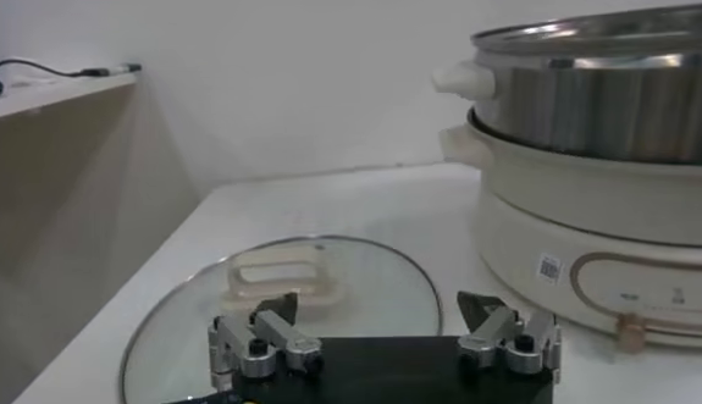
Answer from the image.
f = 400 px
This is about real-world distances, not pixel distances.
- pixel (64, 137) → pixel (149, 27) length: 25 cm
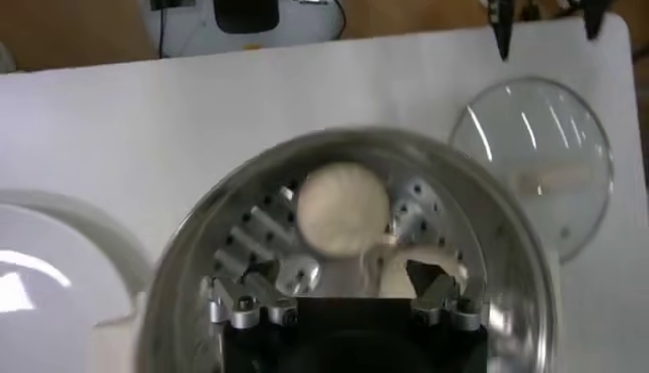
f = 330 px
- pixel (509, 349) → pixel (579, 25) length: 50 cm
